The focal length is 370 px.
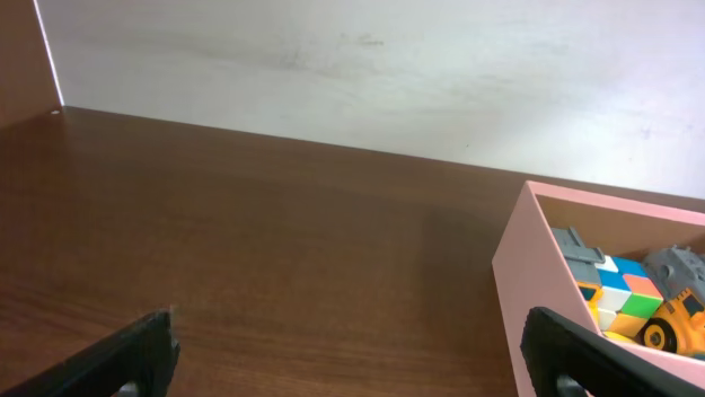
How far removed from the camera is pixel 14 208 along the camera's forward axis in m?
0.38

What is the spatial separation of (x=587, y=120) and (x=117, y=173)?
0.68 metres

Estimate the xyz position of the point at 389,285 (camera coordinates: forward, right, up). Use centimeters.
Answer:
(35.0, 3.6, -8.3)

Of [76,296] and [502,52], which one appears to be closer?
[76,296]

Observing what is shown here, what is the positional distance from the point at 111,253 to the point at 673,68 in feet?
2.46

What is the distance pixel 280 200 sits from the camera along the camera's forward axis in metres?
0.46

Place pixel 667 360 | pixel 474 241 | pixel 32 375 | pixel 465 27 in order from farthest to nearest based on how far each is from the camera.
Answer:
pixel 465 27
pixel 474 241
pixel 32 375
pixel 667 360

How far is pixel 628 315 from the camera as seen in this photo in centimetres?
31.1

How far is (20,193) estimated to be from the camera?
0.41m

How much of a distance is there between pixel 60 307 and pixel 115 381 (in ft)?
0.94

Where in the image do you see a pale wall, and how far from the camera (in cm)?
(385, 63), 55.4 cm

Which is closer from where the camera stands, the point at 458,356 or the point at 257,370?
the point at 257,370

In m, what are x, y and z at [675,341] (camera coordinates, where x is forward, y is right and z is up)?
(0.272, 0.243, -0.107)

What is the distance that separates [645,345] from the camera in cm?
29.4

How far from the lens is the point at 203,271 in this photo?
1.110 feet

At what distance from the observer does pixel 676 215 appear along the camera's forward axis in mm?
337

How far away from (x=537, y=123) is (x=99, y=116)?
0.72 m

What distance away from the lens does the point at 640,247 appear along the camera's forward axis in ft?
1.16
